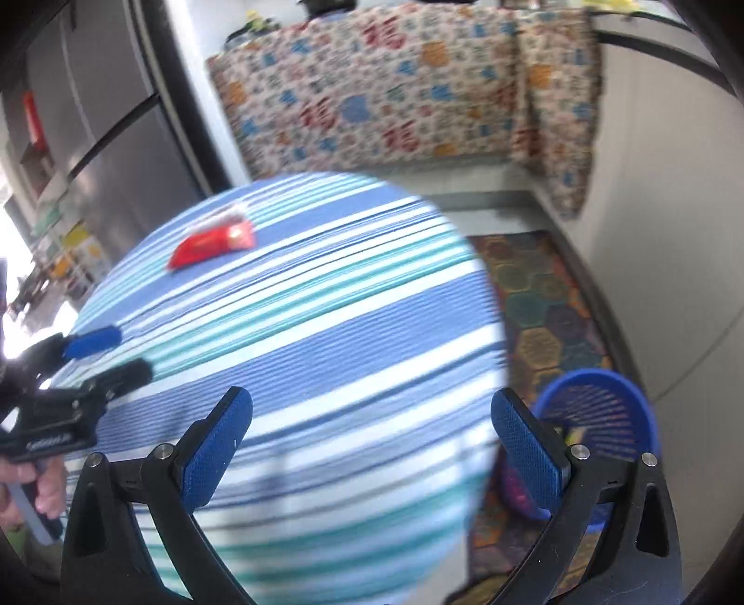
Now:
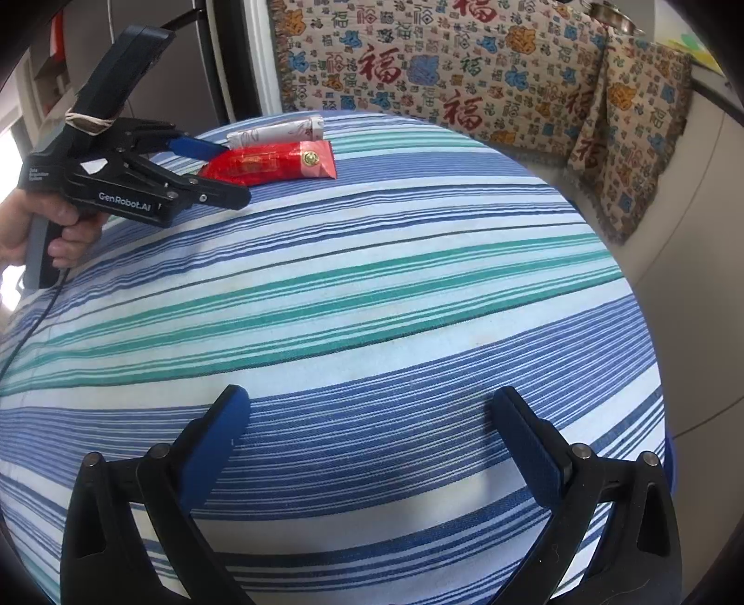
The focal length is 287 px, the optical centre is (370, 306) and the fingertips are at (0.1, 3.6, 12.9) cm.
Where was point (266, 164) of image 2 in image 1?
[210, 246]
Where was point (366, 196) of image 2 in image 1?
[269, 255]
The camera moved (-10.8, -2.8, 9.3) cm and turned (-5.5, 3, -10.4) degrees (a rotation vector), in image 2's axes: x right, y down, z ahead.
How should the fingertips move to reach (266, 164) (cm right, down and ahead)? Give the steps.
Same point in image 1: (210, 246)
Lens distortion: too large to triangulate
Depth ≈ 18.9 cm
Right of the camera ≈ -7.9 cm
Down from the camera ≈ -10.8 cm
From the fingertips = (right, down, depth) - fingertips = (-7.9, -10.8, 18.9) - (0.1, 3.6, 12.9) = (-8.0, -14.4, 6.0) cm
Between the fingers? no
